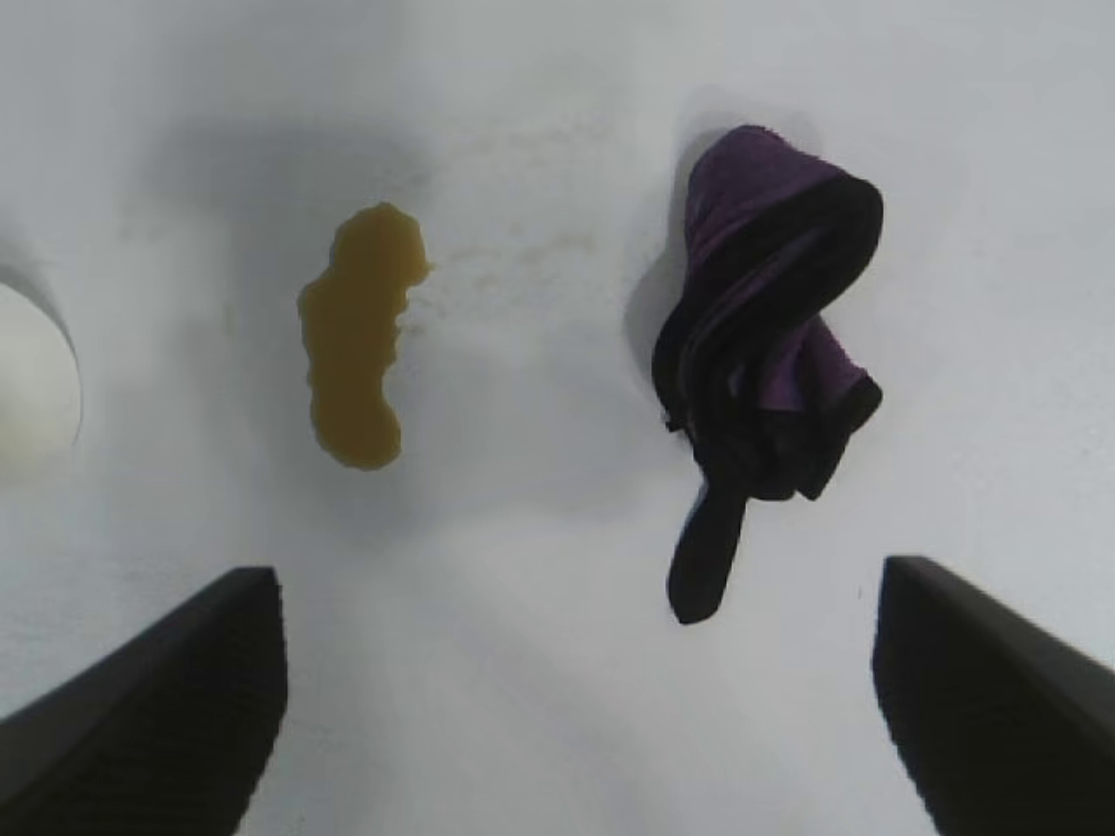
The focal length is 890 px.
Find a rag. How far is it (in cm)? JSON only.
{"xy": [758, 373], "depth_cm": 23.5}
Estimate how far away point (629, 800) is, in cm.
28.1
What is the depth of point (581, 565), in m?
0.282
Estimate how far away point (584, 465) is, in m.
0.282
